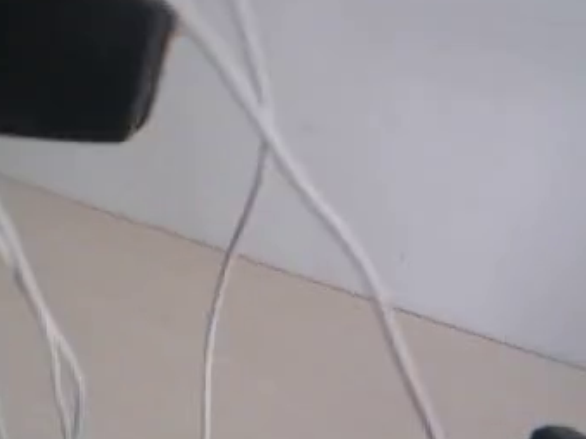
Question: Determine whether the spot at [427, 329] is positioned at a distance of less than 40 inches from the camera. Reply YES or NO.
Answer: YES

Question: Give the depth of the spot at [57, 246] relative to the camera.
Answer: 27.4 inches

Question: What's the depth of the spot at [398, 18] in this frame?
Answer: 21.0 inches

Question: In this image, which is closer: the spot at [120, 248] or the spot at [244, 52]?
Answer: the spot at [244, 52]

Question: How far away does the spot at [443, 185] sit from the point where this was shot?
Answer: 22.2 inches

